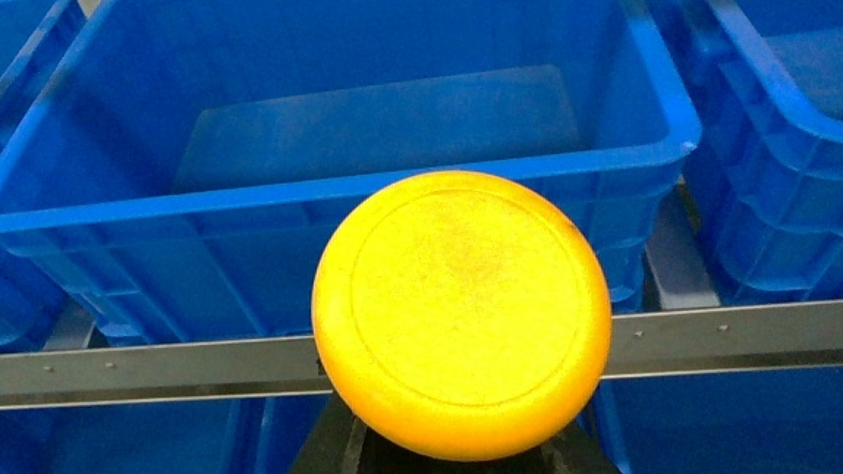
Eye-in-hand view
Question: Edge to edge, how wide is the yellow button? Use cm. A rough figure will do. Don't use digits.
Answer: four centimetres

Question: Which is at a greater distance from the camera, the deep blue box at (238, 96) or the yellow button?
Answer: the deep blue box

